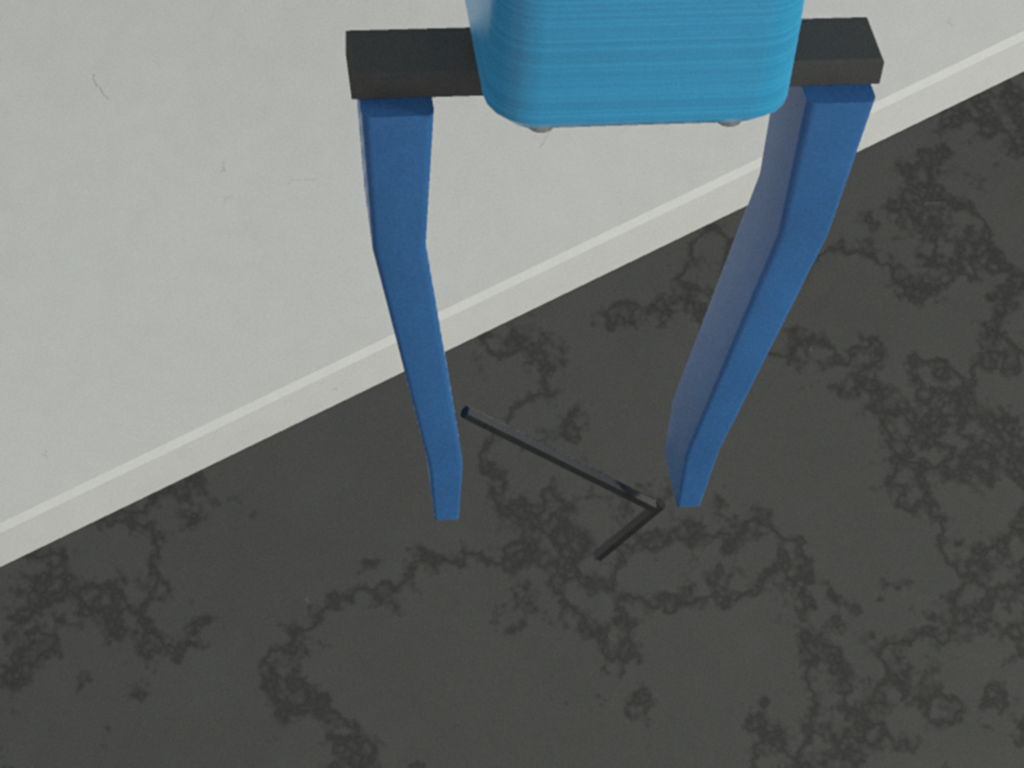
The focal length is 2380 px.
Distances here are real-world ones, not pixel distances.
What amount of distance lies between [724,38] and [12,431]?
34.9 cm

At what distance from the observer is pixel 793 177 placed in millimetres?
452

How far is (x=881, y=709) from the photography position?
5.084 feet

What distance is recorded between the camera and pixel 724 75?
410 mm

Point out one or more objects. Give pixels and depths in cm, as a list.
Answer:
- hex key [580, 470]: 51.8 cm

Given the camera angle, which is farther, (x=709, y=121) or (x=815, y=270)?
(x=815, y=270)

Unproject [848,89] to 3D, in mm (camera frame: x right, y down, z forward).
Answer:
(62, -55, 442)

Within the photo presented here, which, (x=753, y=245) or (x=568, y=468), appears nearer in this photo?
(x=753, y=245)

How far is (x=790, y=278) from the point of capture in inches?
18.60

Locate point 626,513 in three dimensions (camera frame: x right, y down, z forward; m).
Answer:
(0.077, 0.087, 1.596)

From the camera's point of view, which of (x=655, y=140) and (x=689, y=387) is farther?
(x=655, y=140)

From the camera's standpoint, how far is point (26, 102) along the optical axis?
0.730m

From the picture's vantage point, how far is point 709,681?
5.105ft

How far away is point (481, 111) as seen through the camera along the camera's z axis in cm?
72.9

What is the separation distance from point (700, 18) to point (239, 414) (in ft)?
1.063

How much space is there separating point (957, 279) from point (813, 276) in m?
0.100

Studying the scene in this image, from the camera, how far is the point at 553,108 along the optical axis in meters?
0.410

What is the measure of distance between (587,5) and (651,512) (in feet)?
0.541
